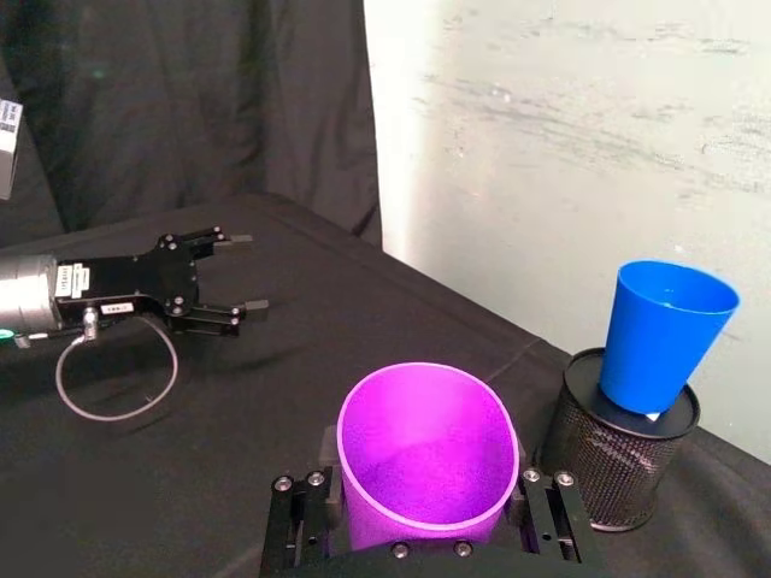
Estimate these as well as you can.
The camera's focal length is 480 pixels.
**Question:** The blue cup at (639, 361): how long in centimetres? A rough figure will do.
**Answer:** 10 cm

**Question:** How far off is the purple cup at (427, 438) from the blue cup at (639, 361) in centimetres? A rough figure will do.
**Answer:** 17 cm

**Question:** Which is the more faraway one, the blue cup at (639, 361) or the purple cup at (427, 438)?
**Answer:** the blue cup

